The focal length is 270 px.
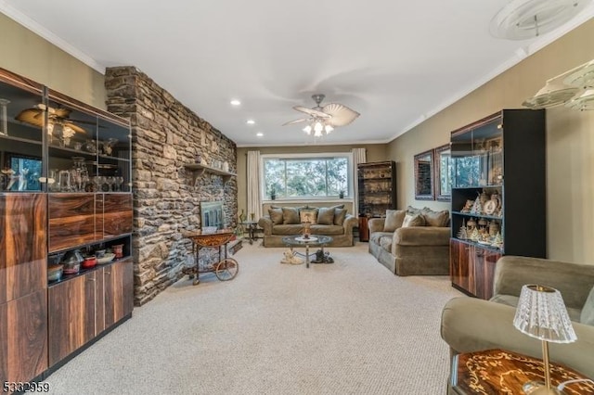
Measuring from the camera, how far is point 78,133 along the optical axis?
2453mm

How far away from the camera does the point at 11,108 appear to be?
1855 mm

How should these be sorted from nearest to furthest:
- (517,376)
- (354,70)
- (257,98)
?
(517,376), (354,70), (257,98)

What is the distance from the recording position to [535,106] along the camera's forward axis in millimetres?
2123

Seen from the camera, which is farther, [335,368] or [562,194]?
[562,194]

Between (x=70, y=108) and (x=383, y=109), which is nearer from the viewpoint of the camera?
(x=70, y=108)

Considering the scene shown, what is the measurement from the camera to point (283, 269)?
177 inches

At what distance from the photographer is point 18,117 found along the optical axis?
190 centimetres

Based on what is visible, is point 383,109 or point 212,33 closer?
point 212,33

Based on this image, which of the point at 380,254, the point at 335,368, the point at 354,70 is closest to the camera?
the point at 335,368

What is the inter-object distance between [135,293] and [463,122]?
477 cm

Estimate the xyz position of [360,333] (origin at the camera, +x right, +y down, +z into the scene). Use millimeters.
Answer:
(558, 1194, 2406)

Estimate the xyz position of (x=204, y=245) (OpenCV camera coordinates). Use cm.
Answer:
(-125, 65, 372)

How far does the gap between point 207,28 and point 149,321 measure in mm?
2754

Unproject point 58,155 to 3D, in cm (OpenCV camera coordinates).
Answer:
(-202, -36, 231)

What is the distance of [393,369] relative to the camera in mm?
1906

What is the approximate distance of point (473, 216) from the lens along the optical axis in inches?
128

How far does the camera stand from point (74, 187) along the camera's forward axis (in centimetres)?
236

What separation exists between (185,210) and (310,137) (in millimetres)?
3763

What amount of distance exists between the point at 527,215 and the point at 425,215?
2.05 m

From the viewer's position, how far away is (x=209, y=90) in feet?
12.0

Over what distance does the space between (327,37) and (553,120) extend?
2200 millimetres

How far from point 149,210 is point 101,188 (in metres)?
0.67
